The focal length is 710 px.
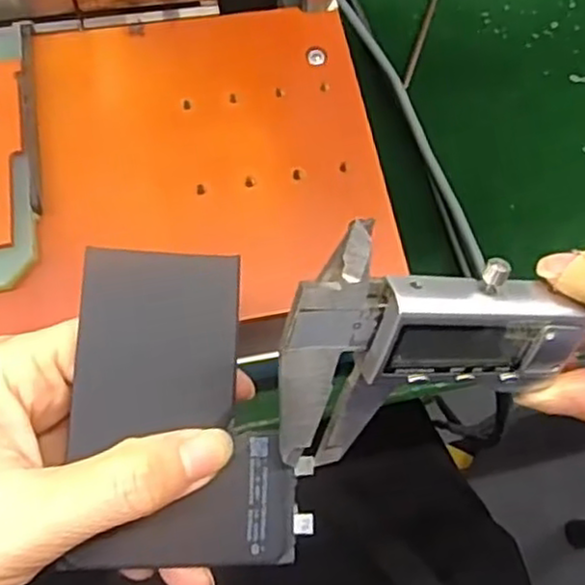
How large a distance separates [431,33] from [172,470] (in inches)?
13.67

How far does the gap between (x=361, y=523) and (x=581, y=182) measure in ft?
0.869

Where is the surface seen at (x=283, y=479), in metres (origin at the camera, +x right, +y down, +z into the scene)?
(-0.002, 0.054, 0.217)

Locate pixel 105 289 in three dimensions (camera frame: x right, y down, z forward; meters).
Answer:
(-0.056, -0.002, 0.212)

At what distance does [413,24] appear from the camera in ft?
1.448

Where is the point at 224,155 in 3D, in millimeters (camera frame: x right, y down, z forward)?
(-28, -57, 288)

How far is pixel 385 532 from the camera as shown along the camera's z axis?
0.496m

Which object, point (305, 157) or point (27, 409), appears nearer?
point (27, 409)

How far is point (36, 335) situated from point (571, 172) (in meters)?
0.336

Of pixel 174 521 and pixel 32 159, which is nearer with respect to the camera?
pixel 174 521

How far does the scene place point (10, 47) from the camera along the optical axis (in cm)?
28.5

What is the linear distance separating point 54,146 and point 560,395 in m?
0.208

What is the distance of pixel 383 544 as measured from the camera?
0.486 m

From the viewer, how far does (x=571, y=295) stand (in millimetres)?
191

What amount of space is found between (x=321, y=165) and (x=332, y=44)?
60 millimetres

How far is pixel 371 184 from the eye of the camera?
28.7 centimetres

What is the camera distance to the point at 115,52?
0.970 ft

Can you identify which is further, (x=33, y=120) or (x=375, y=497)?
(x=375, y=497)

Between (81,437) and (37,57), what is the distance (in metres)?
0.171

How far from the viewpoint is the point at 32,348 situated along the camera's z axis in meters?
0.206

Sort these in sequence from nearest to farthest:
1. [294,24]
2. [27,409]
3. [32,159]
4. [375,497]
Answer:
[27,409]
[32,159]
[294,24]
[375,497]

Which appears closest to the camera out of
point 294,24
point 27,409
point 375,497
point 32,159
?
point 27,409

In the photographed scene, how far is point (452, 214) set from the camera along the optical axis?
390mm
